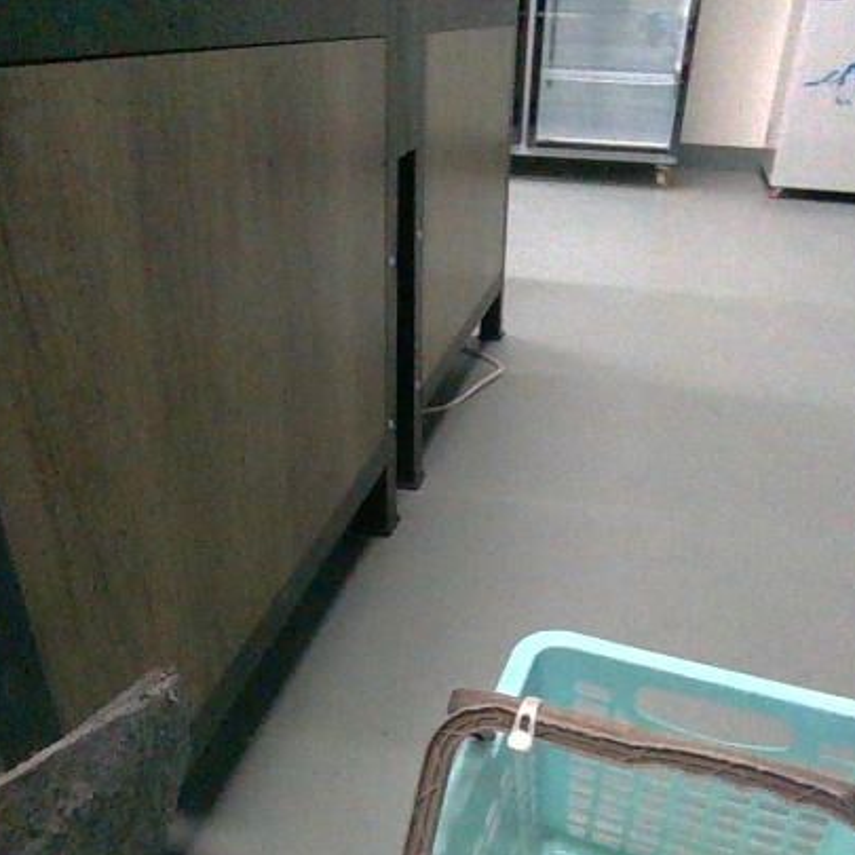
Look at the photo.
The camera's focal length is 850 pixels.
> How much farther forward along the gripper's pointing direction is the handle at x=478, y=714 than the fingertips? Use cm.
20.9 centimeters.
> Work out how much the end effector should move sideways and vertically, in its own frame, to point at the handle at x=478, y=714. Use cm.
Right: 0.4 centimeters / down: 20.4 centimeters.
